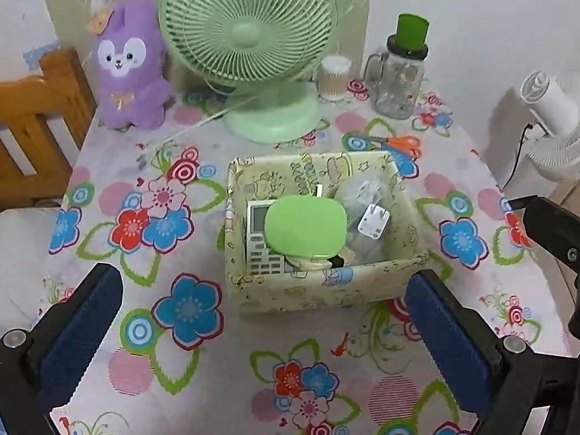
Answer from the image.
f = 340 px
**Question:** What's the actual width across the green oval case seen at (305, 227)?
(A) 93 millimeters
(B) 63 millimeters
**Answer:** (A) 93 millimeters

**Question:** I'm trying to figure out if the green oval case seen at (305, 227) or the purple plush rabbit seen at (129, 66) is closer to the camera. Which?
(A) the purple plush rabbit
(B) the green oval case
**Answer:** (B) the green oval case

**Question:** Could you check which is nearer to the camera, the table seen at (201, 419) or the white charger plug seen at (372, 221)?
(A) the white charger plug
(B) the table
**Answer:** (B) the table

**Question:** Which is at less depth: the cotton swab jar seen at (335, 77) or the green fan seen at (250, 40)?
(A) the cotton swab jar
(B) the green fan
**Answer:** (B) the green fan

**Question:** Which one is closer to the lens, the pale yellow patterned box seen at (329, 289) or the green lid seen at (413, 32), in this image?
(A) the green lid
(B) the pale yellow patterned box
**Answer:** (B) the pale yellow patterned box

